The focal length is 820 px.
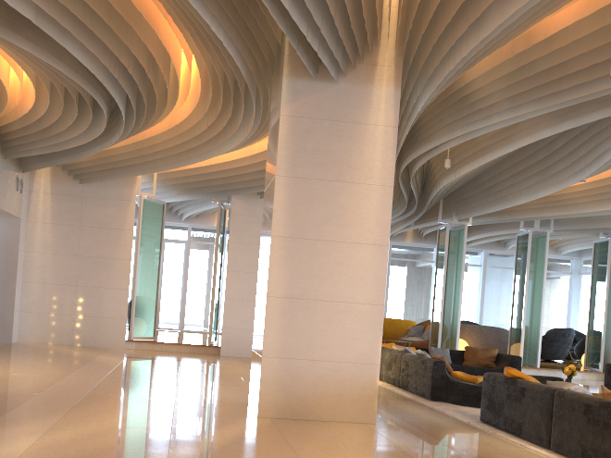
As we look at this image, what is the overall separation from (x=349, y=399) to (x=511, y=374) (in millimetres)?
1725

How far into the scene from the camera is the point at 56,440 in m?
6.10

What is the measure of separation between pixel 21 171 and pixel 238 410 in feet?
33.3

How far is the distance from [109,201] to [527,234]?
31.7 feet

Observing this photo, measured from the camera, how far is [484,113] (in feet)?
32.6

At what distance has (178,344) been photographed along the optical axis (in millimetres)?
17930

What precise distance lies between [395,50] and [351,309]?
2.76 meters

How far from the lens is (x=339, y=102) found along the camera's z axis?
871 centimetres

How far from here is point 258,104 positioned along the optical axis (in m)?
11.5

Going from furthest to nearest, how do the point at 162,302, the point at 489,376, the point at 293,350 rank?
1. the point at 162,302
2. the point at 489,376
3. the point at 293,350

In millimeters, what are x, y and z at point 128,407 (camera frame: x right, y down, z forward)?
(-1826, 1835, 8285)

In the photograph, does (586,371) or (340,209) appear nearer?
(340,209)

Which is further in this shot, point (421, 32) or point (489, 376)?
point (489, 376)

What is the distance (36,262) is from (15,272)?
72cm

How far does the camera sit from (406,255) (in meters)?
26.5

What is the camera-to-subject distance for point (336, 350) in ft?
27.8

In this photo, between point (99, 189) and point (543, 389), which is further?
point (99, 189)

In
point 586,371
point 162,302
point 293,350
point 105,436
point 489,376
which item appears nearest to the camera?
point 105,436

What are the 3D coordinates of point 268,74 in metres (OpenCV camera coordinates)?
(-0.43, -1.77, 9.67)

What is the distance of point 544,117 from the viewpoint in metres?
10.3

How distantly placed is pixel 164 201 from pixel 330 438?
13.6 meters

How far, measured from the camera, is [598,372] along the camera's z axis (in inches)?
759

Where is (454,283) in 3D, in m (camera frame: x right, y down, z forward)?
(3.50, 1.30, 19.41)
